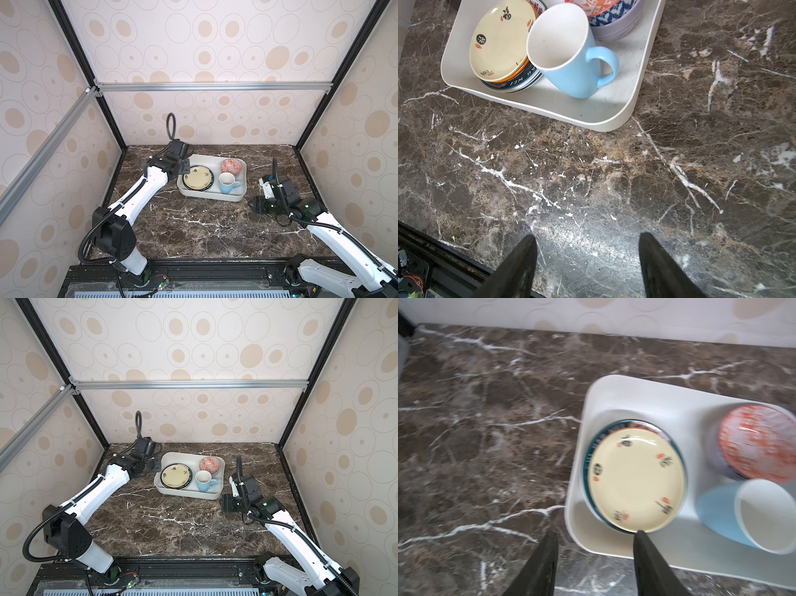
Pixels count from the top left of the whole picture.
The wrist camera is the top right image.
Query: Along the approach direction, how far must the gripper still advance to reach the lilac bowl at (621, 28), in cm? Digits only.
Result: 21.8
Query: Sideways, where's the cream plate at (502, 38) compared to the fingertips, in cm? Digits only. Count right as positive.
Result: -16.2
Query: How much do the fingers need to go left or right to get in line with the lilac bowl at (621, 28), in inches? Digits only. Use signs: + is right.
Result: +1.9
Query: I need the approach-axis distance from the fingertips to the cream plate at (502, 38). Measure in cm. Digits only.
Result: 31.6
